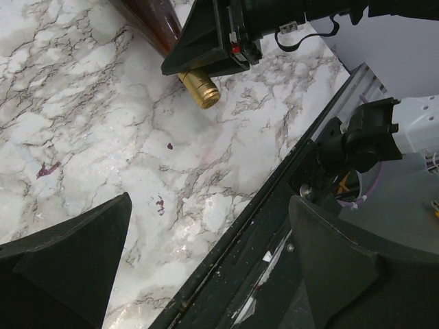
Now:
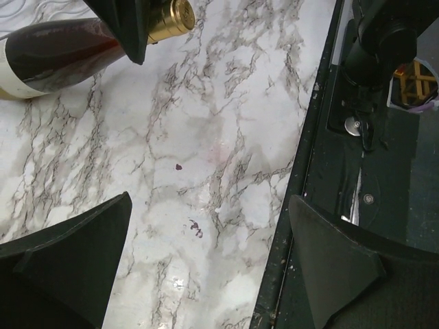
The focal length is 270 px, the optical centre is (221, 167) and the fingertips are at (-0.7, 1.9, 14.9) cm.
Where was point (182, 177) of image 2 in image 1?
[169, 156]
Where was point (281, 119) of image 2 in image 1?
[262, 157]
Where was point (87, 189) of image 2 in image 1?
[75, 115]
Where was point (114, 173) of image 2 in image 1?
[110, 117]
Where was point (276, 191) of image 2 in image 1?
[234, 209]
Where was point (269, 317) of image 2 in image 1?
[181, 304]
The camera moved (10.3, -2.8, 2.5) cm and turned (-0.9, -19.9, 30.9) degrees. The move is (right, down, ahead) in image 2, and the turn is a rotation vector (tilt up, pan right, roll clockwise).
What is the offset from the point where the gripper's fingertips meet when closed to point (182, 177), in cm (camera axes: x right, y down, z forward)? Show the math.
In image 1: (169, 156)
Lens distortion: small
Corrected for the turn = (169, 156) rotated by (0.9, 19.9, -30.9) degrees = (260, 155)
Shift in x = 260 − 182 = 78 px
Pixels from centre = 260 − 221 = 39 px
Depth = (focal length × move right − pixels from centre × move ahead) ÷ shift = (270 × 10.3 − 39 × 2.5) ÷ 78 = (2781 − 97.5) ÷ 78 = 2683.5 ÷ 78 = 34.4 cm
Right of the camera = (x − centre x) × depth ÷ focal length = (182 − 221) × 34.4 ÷ 270 = -5.0 cm
Down from the camera = (y − centre y) × depth ÷ focal length = (177 − 167) × 34.4 ÷ 270 = 1.3 cm
From the fingertips = (right, down, depth) − fingertips = (-5.0, 1.3, 34.4) − (-0.7, 1.9, 14.9) = (-4.3, -0.6, 19.5) cm
Would the fingertips close on that exact spot? no
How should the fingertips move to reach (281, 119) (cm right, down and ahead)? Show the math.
In image 1: (262, 157)
Lens distortion: small
Corrected for the turn = (262, 157) rotated by (0.9, 19.9, -30.9) degrees = (349, 103)
Shift in x = 349 − 281 = 68 px
Pixels from centre = 349 − 221 = 128 px
Depth = (focal length × move right − pixels from centre × move ahead) ÷ shift = (270 × 10.3 − 128 × 2.5) ÷ 68 = (2781 − 320) ÷ 68 = 2461 ÷ 68 = 36.2 cm
Right of the camera = (x − centre x) × depth ÷ focal length = (281 − 221) × 36.2 ÷ 270 = 8.0 cm
Down from the camera = (y − centre y) × depth ÷ focal length = (119 − 167) × 36.2 ÷ 270 = -6.4 cm
From the fingertips = (right, down, depth) − fingertips = (8.0, -6.4, 36.2) − (-0.7, 1.9, 14.9) = (8.7, -8.3, 21.3) cm
Would the fingertips close on that exact spot? no
